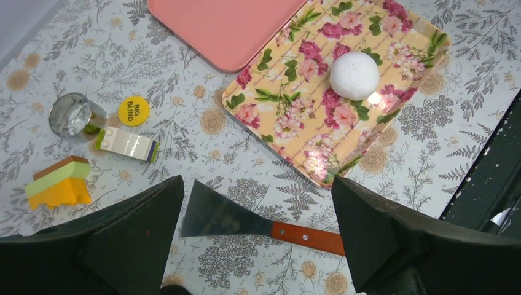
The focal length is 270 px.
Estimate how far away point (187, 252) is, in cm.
36.7
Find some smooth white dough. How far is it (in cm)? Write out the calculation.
Location: (355, 73)
Edge pixels: (330, 76), (379, 76)
Size in the image = 379 - 330 = 49 px
Real size: about 6.6 cm
Depth = focal length * real size / size in the image = 270 * 6.6 / 49 = 36.4 cm
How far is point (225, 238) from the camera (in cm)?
36.6
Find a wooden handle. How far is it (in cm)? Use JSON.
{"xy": [321, 239], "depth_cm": 33.9}
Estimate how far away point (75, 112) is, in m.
0.396
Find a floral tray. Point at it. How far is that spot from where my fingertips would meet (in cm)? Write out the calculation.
Where the fingertips would meet: at (257, 183), depth: about 14.9 cm
Floral tray: at (321, 128), depth: about 38.3 cm
Ahead = object depth - fingertip depth = 38.3 - 14.9 = 23.4 cm
Right of the fingertips: about 8.8 cm
Down from the fingertips: about -5.0 cm
Straight-line distance = sqrt(ahead^2 + right^2 + down^2) = sqrt(23.4^2 + 8.8^2 + (-5.0)^2) = 25.5 cm
